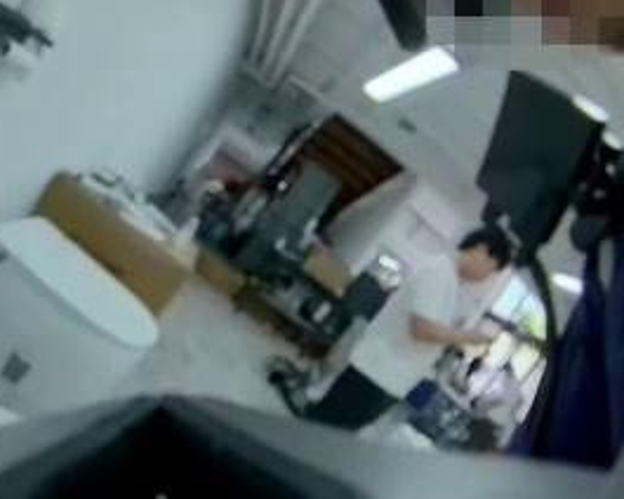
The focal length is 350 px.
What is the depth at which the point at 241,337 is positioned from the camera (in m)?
3.254

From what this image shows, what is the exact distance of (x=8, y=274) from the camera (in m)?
0.781

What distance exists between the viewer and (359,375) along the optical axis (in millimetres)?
1622

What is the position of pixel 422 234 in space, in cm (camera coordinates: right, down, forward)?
(137.5, -17.9, 470.8)

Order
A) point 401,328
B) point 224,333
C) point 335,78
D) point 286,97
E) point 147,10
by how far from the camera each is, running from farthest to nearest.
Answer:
point 286,97, point 335,78, point 224,333, point 401,328, point 147,10

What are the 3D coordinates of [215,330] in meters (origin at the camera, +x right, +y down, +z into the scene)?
(-0.777, 0.702, 2.931)

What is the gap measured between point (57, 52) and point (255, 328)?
337.2cm

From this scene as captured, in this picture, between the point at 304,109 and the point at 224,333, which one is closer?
the point at 224,333

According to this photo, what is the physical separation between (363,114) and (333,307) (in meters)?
2.196

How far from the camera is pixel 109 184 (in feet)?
5.280

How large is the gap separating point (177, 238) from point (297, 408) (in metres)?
1.687

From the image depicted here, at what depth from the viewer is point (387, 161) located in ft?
16.003

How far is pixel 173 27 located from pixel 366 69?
2.256 metres

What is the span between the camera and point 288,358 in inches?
136.57

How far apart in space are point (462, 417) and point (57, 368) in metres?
4.869

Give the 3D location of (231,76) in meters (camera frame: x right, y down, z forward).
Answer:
(-0.795, -1.985, 3.764)

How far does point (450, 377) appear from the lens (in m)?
4.800

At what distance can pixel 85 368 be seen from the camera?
0.932m

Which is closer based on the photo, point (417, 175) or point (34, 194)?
point (34, 194)

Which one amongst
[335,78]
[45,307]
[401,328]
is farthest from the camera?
[335,78]

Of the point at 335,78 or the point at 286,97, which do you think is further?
the point at 286,97

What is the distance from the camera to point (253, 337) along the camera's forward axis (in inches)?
138.09

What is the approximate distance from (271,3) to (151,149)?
1.570 metres
